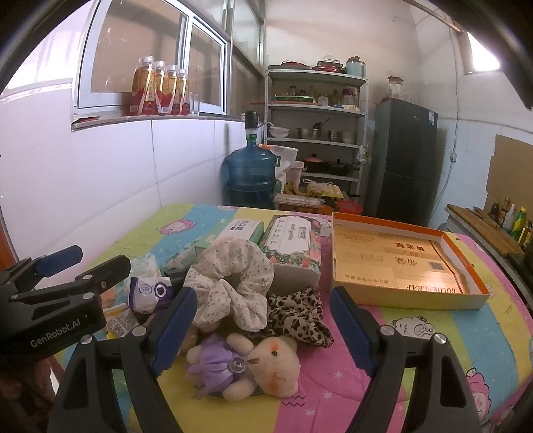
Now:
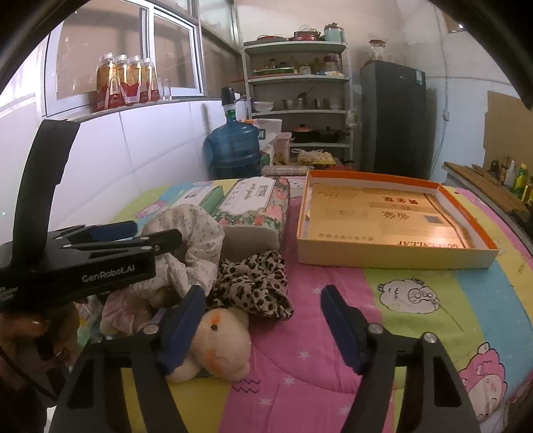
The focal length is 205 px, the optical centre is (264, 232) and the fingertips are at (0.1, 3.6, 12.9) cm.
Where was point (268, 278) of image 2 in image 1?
[313, 313]
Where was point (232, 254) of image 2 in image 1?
[276, 289]
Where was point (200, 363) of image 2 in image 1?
[257, 383]
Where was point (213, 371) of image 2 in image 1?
[269, 390]
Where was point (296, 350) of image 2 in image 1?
[332, 371]
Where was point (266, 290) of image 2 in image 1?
[314, 323]
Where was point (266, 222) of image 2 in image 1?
[311, 265]
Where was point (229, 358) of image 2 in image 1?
[287, 379]
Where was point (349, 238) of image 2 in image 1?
[369, 281]
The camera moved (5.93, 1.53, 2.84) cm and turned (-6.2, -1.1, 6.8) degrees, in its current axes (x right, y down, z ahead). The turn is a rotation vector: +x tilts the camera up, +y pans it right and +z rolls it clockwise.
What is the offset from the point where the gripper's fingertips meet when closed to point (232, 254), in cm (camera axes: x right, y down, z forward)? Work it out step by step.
Same point in image 1: (276, 289)
Lens distortion: small
Without the rotation = (276, 289) rotated by (6.2, 1.1, -6.8) degrees = (285, 264)
Disparity in x = 285 - 232 = 53 px
Pixels from centre = 285 - 264 = 21 px
Depth = (focal length * move right - pixels from centre * move ahead) / disparity = (205 * 5.93 - 21 * 2.84) / 53 = (1215.65 - 59.64) / 53 = 1156.01 / 53 = 21.8 cm
Right of the camera = (x - centre x) * depth / focal length = (232 - 264) * 21.8 / 205 = -3.4 cm
Down from the camera = (y - centre y) * depth / focal length = (254 - 232) * 21.8 / 205 = 2.3 cm
From the fingertips = (right, down, depth) - fingertips = (-3.4, 2.3, 21.8) - (0.1, 3.6, 12.9) = (-3.5, -1.3, 8.9) cm
Would the fingertips close on that exact spot? no
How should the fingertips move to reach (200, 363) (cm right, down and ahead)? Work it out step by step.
Same point in image 1: (257, 383)
Lens distortion: too large to triangulate
Estimated depth ≈ 12.3 cm
Right of the camera ≈ -4.7 cm
Down from the camera ≈ 9.7 cm
From the fingertips = (right, down, depth) - fingertips = (-4.7, 9.7, 12.3) - (0.1, 3.6, 12.9) = (-4.8, 6.1, -0.6) cm
Would the fingertips close on that exact spot? no
